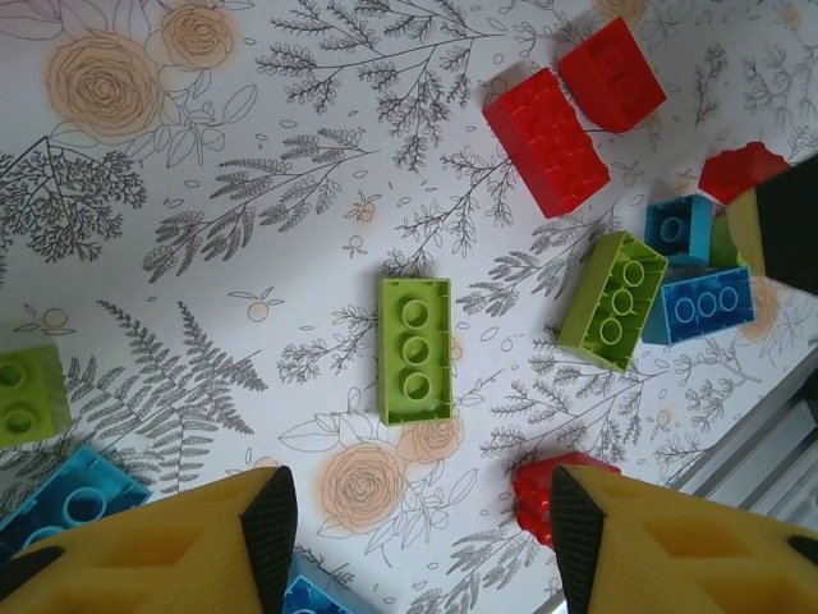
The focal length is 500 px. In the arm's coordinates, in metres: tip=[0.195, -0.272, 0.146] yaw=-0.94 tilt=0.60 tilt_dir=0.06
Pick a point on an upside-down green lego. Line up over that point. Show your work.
Upside-down green lego: at (417, 349)
Where the gripper would land: (316, 399)
Error right in the image ≈ 0.044 m
Error up in the image ≈ 0.021 m
Image right, in the arm's axes = (cos(yaw), sin(yaw)) = (cos(-0.94), sin(-0.94)) = (0.590, -0.808)
Image up, in the arm's axes = (-sin(yaw), cos(yaw)) = (0.808, 0.590)
Move = error right × image right + error up × image up = 0.044 × (0.590, -0.808) + 0.021 × (0.808, 0.590) = (0.043, -0.023) m
Goal = tip + move = (0.195, -0.272) + (0.043, -0.023) = (0.238, -0.295) m
Length of the move = √(0.043² + (-0.023)²) = 0.049 m
Lined up before the move (within 0.02 m)? 0.049 ≥ 0.02, so no
